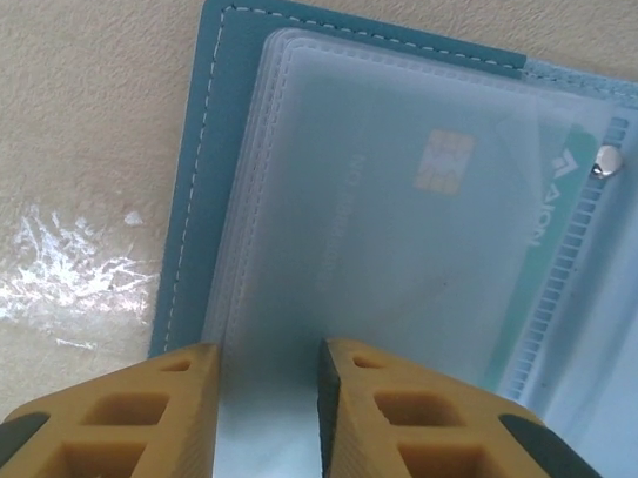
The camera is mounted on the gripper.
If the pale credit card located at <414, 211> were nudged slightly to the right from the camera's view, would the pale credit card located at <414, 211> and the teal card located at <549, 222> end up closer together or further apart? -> closer together
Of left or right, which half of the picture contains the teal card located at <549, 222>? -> right
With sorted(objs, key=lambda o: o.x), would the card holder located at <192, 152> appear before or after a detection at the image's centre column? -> before
